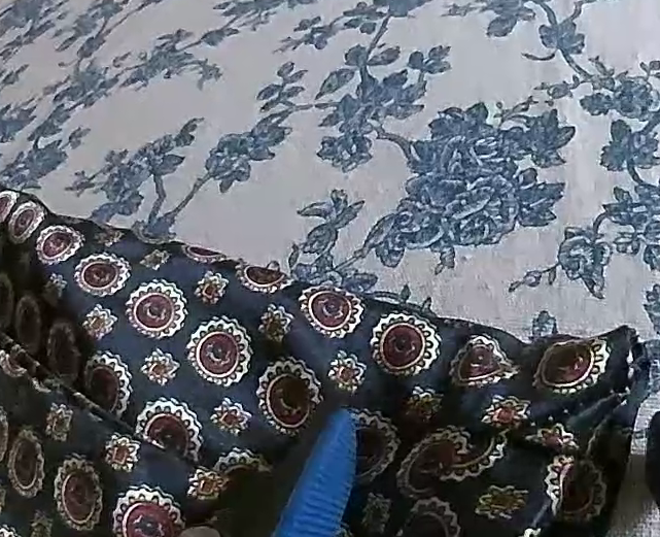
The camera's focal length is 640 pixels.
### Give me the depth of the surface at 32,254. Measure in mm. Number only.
201

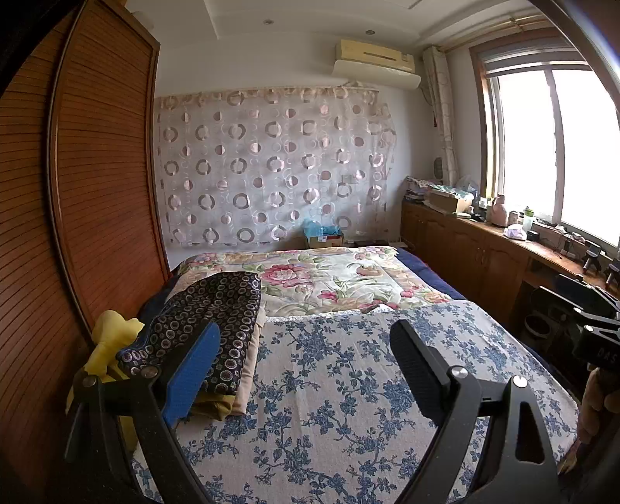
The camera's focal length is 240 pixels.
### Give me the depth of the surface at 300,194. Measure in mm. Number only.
2071

